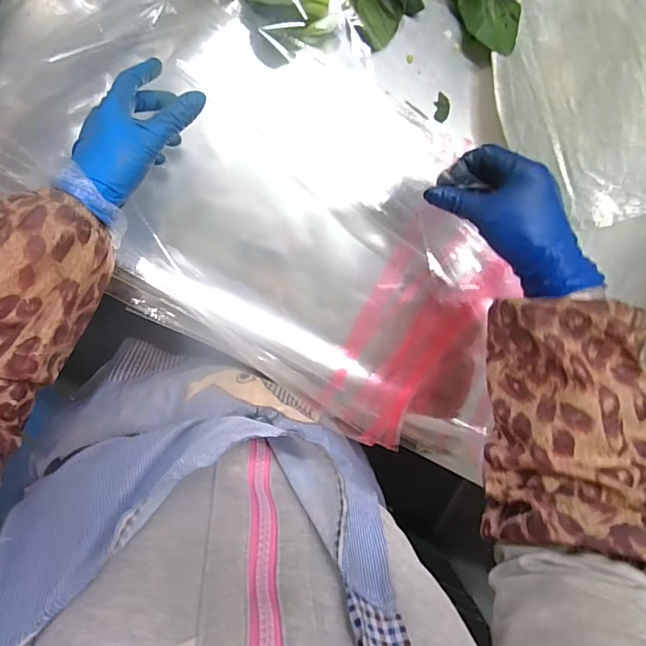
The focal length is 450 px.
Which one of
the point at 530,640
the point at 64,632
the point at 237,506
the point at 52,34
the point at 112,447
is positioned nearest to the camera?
the point at 64,632

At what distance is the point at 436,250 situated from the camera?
1.574ft

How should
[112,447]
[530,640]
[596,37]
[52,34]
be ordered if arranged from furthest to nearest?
[596,37] > [52,34] > [530,640] > [112,447]

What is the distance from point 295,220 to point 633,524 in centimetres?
33.8

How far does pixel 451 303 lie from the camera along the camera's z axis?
48.5 centimetres

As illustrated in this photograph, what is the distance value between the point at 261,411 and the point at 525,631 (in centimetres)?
21.3

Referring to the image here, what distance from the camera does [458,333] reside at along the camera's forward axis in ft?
1.616

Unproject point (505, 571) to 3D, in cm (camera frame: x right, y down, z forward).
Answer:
(12.5, 17.2, 34.6)

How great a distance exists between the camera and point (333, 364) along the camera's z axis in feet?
1.529

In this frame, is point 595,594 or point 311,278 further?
point 311,278

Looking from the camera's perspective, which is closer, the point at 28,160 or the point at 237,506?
the point at 237,506

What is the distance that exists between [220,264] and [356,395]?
0.191 metres

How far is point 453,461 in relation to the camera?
0.486 m

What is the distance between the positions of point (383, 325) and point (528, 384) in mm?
158

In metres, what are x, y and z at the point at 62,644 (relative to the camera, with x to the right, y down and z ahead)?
(-0.087, 0.106, 0.147)

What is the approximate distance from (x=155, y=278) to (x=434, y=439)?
1.091ft

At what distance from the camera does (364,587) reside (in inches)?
8.36

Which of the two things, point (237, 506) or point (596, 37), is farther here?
point (596, 37)

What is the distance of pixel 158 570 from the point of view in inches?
7.10

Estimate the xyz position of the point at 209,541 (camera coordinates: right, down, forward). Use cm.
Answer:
(-5.1, 9.5, 19.9)

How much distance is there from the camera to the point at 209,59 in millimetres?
400

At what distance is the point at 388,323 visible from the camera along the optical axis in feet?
1.574

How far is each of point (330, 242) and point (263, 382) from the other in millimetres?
162
